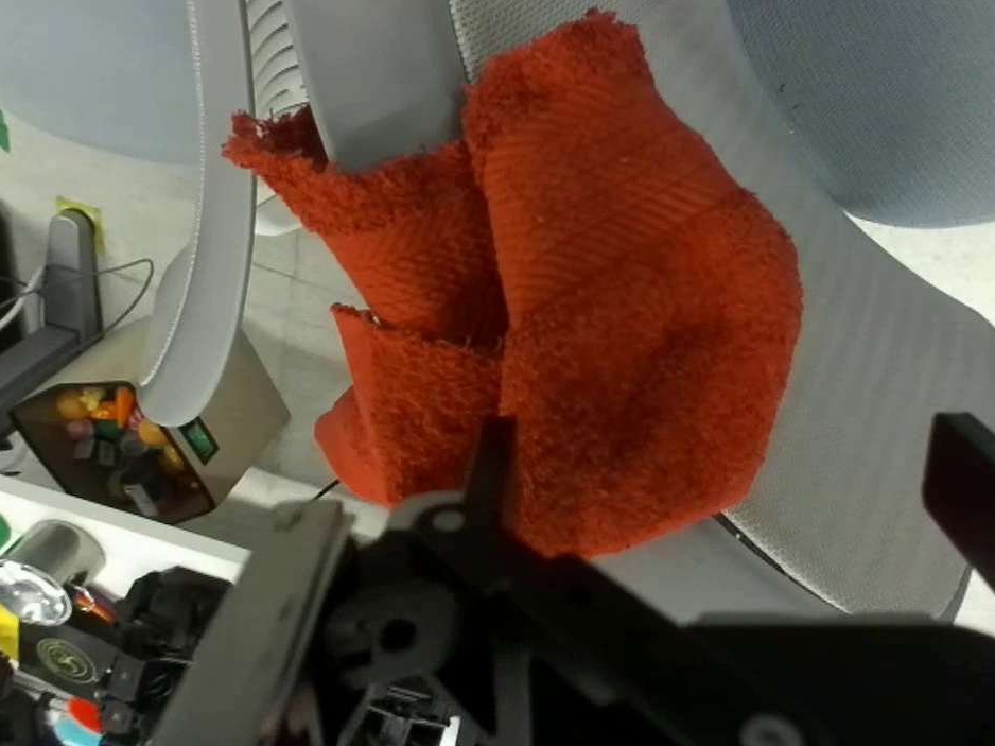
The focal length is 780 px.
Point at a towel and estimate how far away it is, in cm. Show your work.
Location: (644, 353)
Endpoints: (470, 84), (623, 548)
Size in the image = sqrt((623 - 470)^2 + (548 - 84)^2) = 489 px
Physical size ≈ 14.7 cm
Depth = focal length * physical size / size in the image = 780 * 14.7 / 489 = 23.4 cm
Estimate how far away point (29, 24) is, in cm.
75.1
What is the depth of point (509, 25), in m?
0.246
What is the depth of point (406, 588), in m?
0.104
